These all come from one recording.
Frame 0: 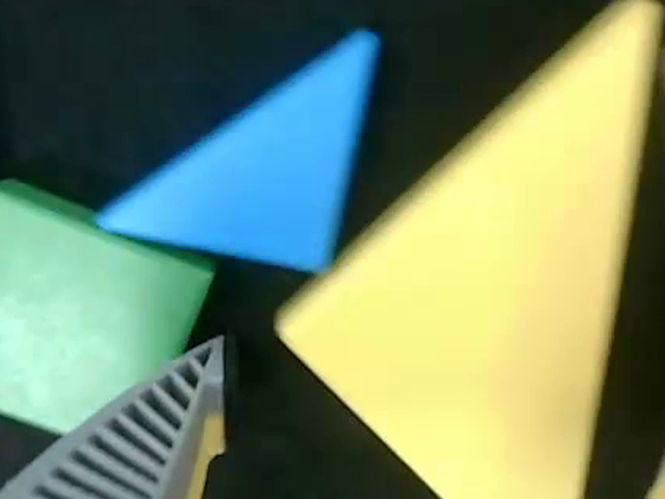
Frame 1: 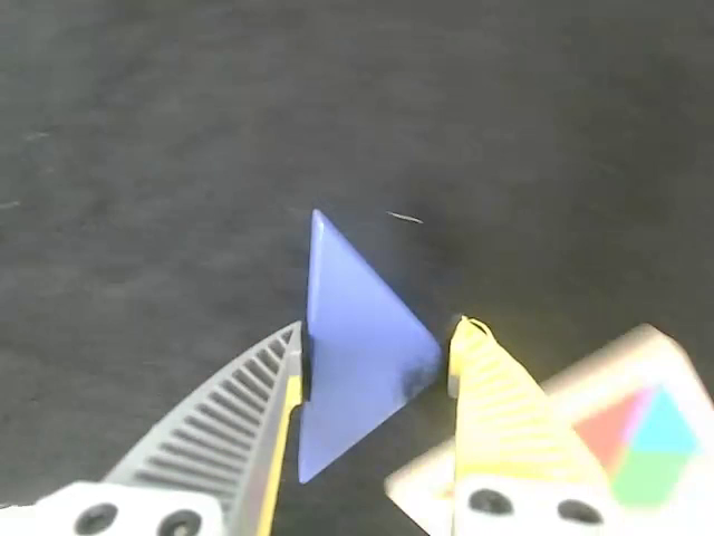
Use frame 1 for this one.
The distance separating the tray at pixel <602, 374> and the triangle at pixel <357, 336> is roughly 109 millimeters.
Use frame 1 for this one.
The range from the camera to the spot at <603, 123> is 151 millimeters.
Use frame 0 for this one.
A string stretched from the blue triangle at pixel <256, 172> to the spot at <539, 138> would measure 39 millimeters.
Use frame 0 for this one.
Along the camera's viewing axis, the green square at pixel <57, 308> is 102 millimeters out.
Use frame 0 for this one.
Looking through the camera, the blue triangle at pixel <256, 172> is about 99 millimeters away.
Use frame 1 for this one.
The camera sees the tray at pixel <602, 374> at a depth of 187 millimeters.
